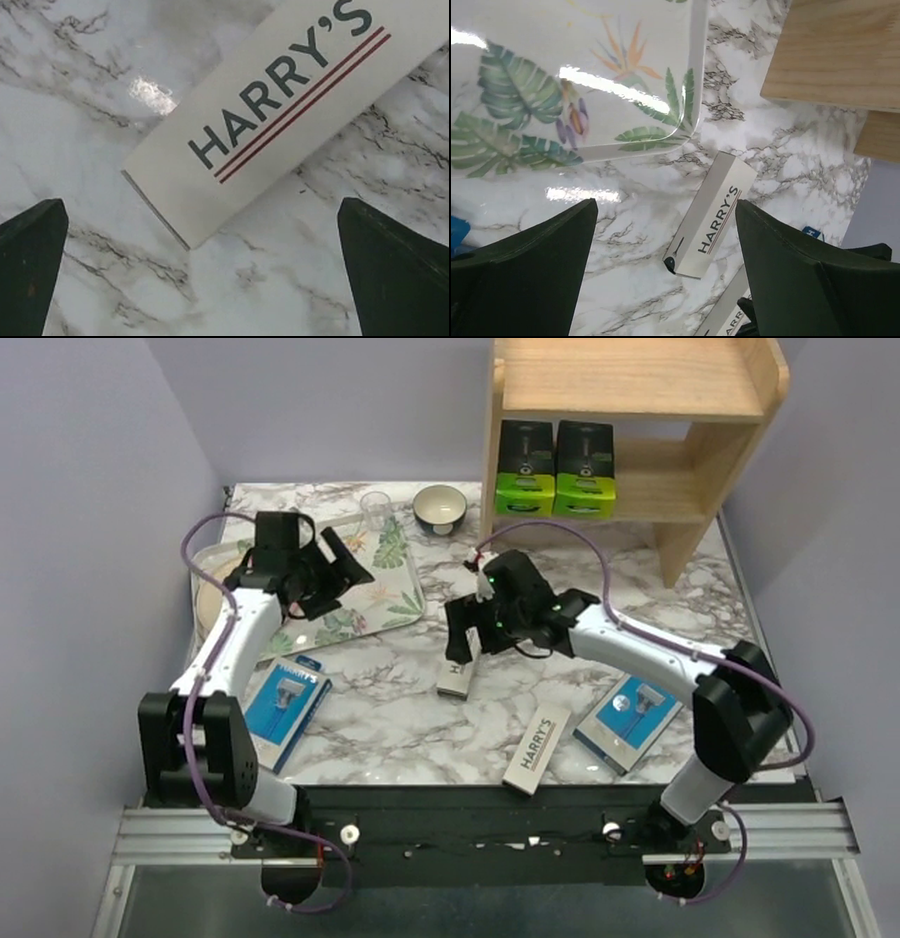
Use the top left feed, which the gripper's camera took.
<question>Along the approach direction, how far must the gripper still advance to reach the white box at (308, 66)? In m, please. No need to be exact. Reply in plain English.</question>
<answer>Projected onto the approach axis, the distance from the fingertips to the white box at (308, 66) comes to 0.07 m.</answer>
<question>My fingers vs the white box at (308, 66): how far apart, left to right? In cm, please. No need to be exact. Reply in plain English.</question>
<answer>I need to move sideways to line up with the white box at (308, 66), and the move is 4 cm right.</answer>
